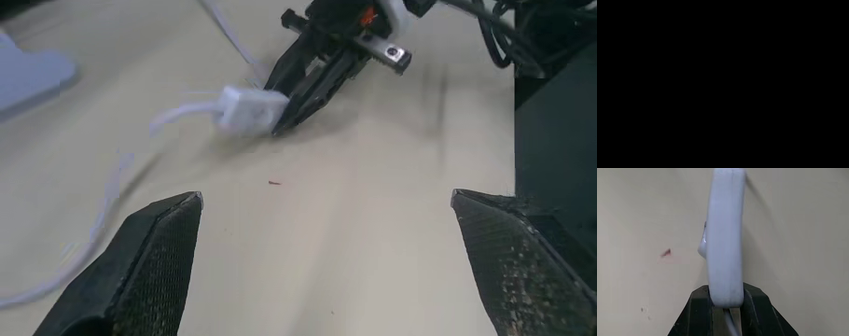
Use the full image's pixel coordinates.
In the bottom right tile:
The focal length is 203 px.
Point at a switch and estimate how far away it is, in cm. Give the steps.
Position in the image: (725, 236)
Opposite edges: (704, 228), (741, 228)
Span in the image = 741 - 704 = 37 px
Real span ≈ 1.5 cm
Distance = focal length × real span / span in the image = 203 × 1.5 / 37 = 8.2 cm
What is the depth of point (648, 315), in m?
0.11
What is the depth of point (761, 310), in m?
0.07
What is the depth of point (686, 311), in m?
0.07
